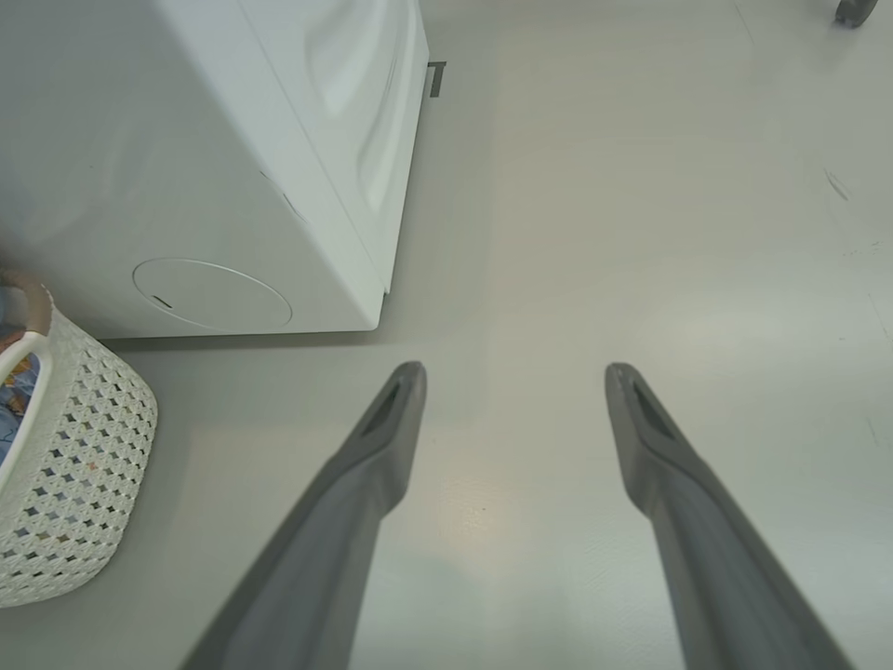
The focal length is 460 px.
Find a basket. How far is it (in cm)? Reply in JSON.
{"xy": [15, 545], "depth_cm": 26.9}
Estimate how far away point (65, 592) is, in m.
0.330
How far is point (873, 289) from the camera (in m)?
0.408
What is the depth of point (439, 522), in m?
0.350
